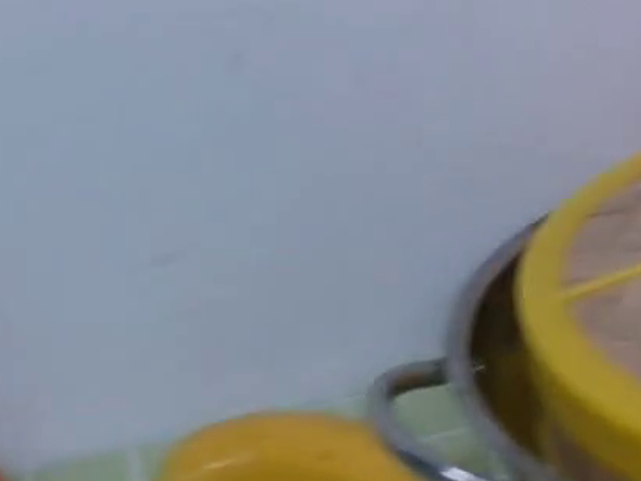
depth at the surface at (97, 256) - 571 millimetres
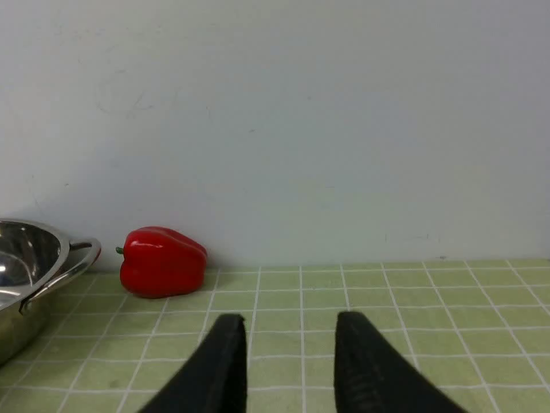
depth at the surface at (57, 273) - 470 millimetres
